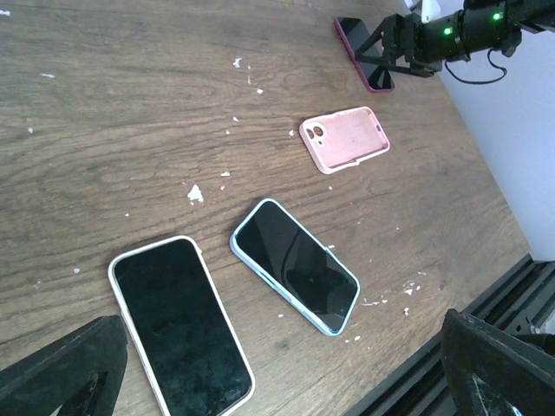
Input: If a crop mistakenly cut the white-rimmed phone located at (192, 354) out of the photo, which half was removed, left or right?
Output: left
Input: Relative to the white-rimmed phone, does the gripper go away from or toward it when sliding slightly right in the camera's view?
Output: away from
